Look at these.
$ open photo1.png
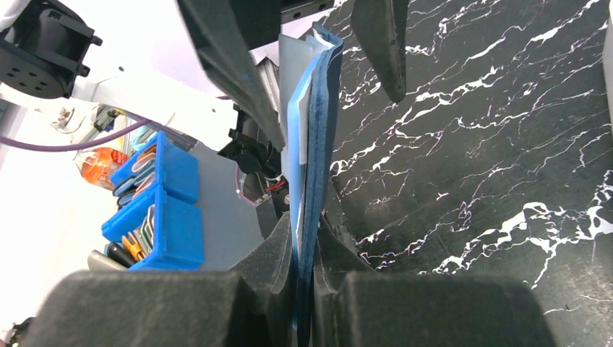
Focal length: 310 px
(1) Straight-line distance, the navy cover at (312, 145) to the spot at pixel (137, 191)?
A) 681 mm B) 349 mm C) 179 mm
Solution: A
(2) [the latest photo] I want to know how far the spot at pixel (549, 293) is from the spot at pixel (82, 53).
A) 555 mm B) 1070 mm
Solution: A
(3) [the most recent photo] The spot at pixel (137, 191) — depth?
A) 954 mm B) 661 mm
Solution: B
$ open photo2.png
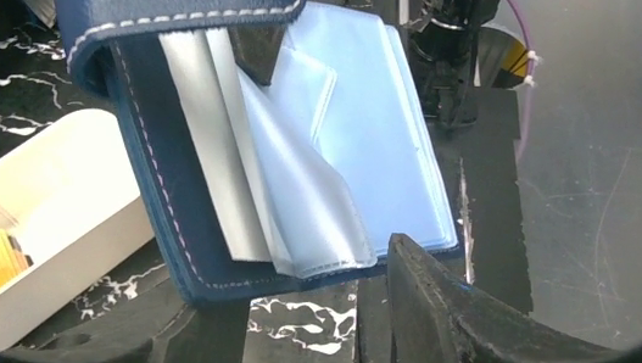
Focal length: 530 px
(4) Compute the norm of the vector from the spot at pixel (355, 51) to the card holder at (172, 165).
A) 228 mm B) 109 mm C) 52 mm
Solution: B
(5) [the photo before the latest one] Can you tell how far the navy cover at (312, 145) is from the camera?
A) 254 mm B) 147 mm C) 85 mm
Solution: C
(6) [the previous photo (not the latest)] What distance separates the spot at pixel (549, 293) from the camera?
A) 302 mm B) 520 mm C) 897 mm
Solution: A
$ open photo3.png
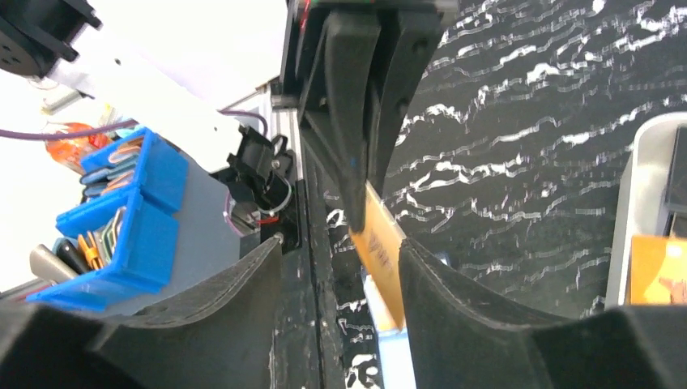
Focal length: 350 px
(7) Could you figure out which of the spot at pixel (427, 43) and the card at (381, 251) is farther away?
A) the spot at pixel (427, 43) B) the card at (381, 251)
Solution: B
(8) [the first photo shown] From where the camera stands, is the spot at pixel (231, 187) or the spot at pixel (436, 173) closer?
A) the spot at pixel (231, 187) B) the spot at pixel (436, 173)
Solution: B
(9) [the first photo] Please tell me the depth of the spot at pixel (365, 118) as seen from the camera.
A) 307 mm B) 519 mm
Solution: B
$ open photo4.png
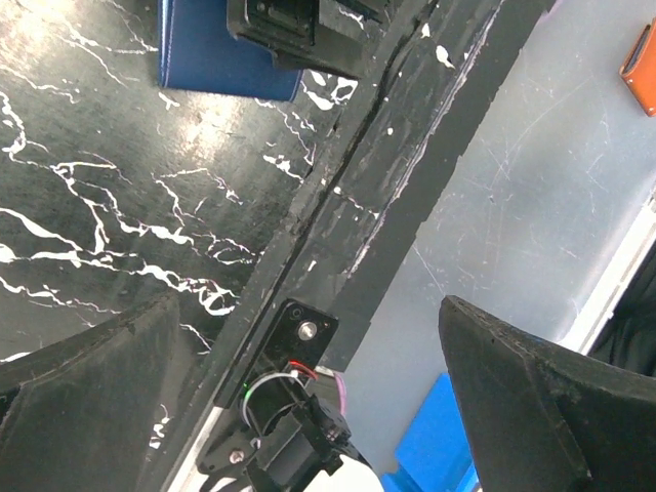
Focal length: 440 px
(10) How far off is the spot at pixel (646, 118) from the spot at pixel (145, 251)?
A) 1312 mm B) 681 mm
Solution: B
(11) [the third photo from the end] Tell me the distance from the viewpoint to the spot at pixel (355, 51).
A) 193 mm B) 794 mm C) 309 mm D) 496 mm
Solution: A
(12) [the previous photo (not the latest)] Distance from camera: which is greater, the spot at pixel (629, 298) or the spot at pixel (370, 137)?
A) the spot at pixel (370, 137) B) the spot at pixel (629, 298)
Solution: B
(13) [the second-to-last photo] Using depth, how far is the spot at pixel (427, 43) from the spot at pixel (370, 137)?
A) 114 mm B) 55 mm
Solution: B
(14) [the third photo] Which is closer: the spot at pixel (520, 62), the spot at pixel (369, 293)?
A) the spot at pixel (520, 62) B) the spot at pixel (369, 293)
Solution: B
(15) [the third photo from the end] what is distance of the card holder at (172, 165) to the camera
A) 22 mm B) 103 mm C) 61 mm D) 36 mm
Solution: B
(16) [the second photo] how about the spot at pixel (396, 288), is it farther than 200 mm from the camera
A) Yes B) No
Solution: B
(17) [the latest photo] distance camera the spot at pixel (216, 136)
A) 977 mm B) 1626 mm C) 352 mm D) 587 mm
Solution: C
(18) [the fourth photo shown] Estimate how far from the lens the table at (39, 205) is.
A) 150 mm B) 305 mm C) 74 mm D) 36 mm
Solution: B
